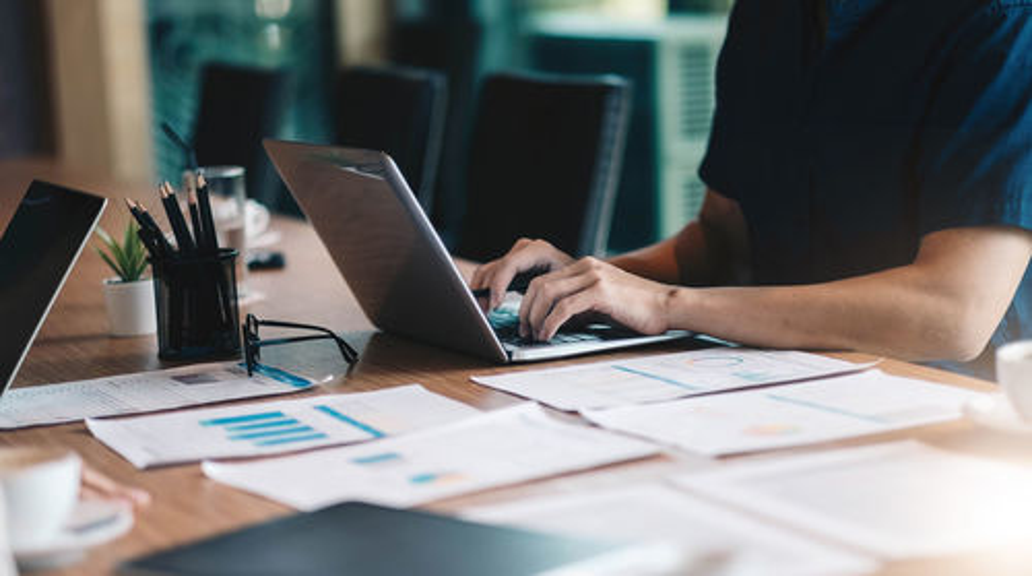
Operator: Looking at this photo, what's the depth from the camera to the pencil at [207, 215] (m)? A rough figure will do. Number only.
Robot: 1.71
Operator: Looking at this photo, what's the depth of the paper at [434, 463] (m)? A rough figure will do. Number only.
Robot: 1.38
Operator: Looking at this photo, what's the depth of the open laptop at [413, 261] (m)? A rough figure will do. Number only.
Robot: 1.65
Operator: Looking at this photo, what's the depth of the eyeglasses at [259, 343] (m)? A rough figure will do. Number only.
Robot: 1.67
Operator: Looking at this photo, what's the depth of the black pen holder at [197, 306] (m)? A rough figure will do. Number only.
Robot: 1.71
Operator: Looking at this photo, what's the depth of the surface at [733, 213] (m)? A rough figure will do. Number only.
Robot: 2.06
